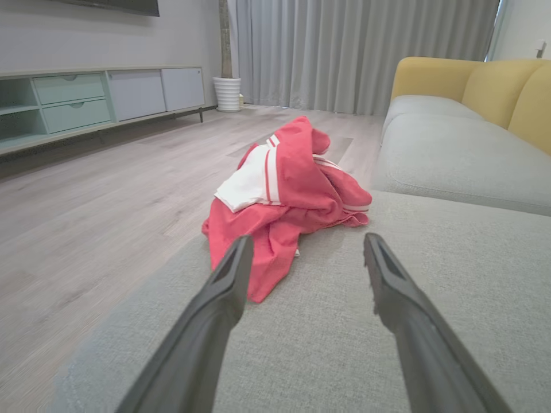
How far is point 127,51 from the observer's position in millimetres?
2471

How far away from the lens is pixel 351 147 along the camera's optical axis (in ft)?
7.24

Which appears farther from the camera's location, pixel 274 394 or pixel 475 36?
pixel 475 36

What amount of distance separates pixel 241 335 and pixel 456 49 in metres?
3.99

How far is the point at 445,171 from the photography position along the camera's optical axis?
0.65m

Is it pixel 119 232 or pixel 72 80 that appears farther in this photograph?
pixel 72 80

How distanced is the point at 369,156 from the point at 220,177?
3.528 ft

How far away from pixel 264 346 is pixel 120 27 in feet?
9.53

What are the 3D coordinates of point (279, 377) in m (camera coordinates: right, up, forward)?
(0.003, -0.130, 0.205)

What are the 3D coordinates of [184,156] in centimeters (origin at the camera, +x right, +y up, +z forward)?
(-59.1, 32.4, 192.6)

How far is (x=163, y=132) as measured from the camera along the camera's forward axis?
8.369 feet

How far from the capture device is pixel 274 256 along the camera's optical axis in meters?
0.28

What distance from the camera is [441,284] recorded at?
267 millimetres

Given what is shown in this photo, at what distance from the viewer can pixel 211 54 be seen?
345.3 centimetres

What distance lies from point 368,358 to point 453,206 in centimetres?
34.1

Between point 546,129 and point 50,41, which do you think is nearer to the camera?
point 546,129

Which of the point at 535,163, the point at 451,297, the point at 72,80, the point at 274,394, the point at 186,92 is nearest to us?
the point at 274,394

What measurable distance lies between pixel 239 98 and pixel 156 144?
5.458 feet

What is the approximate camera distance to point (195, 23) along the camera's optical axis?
10.277 feet

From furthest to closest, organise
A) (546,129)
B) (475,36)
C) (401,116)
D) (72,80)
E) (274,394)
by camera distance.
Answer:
(475,36) > (72,80) > (401,116) > (546,129) > (274,394)

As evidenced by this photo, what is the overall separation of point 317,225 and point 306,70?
153.00 inches

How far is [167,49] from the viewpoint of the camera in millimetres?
2849

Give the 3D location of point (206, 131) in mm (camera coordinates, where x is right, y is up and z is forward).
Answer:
(-598, 659, 2579)
